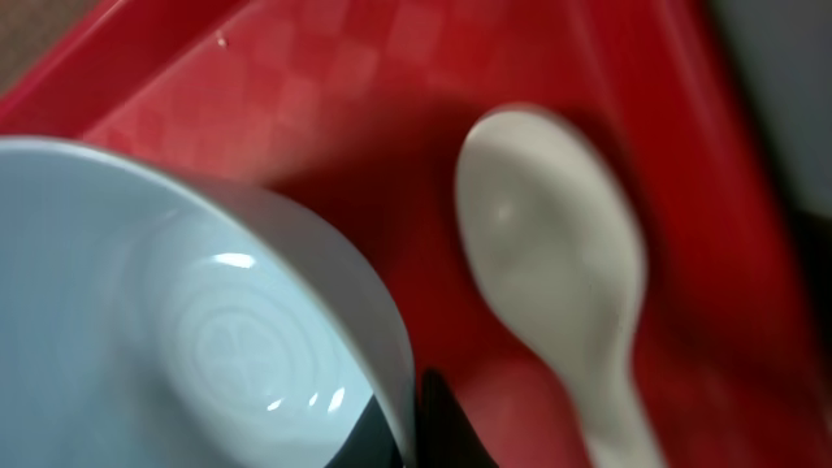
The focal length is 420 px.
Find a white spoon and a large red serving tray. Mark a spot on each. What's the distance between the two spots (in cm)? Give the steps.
White spoon: at (547, 221), depth ~ 9.1 cm
Large red serving tray: at (313, 98), depth ~ 11.2 cm
Offset across the image ~ 6.5 cm
Depth offset = 11.2 - 9.1 = 2.1 cm
Total distance = sqrt(offset across the image**2 + depth offset**2) = sqrt(6.5**2 + 2.1**2) = 6.8 cm
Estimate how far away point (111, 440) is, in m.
0.109
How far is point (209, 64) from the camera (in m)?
0.121
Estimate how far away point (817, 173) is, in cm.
7.5
